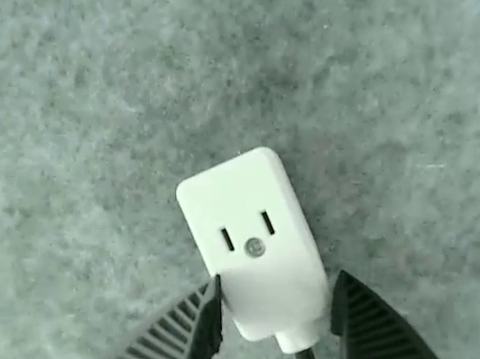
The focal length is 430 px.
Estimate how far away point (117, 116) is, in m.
0.14
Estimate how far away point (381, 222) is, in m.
0.13
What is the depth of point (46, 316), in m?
0.15
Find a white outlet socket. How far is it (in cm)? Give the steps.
Pixel: (248, 226)
Opposite edges: (219, 274), (312, 235)
Size in pixels = √((312 - 219)² + (274 - 235)²) = 101 px
True size ≈ 2.8 cm
Distance from the camera = focal length · true size / size in pixels = 430 · 2.8 / 101 = 11.9 cm
